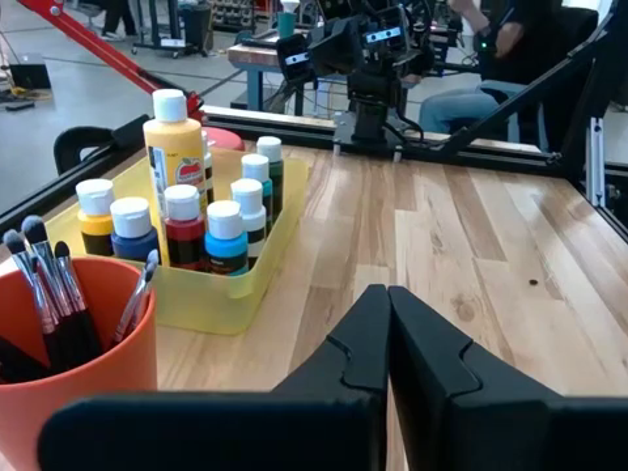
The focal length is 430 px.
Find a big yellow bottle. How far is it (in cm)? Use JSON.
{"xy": [172, 131], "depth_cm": 36.0}
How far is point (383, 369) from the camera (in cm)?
6.6
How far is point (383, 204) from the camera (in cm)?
59.7
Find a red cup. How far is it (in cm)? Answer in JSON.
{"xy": [9, 407], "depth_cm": 16.1}
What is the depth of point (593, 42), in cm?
65.6
